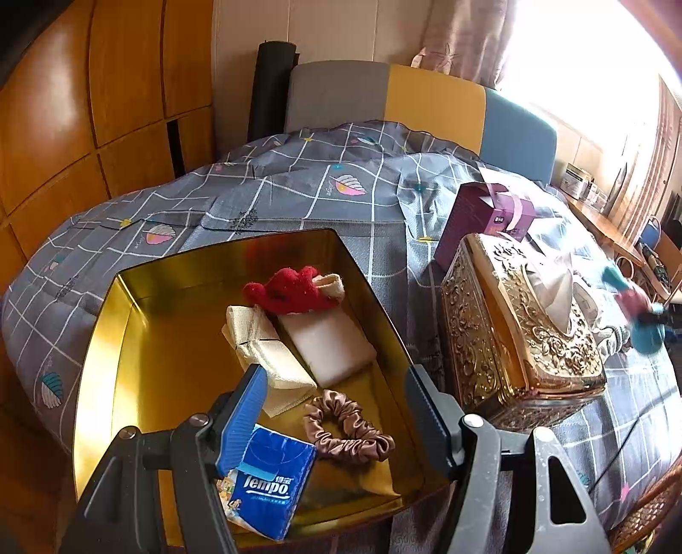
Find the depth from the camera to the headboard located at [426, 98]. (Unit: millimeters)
705 millimeters

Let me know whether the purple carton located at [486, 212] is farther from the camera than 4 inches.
yes

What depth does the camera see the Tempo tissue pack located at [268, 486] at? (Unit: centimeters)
12.7 centimeters

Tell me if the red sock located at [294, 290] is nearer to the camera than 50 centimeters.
yes

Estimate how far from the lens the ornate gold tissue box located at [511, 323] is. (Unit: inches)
5.7 inches

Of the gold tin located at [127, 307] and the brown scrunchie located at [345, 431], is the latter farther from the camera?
no

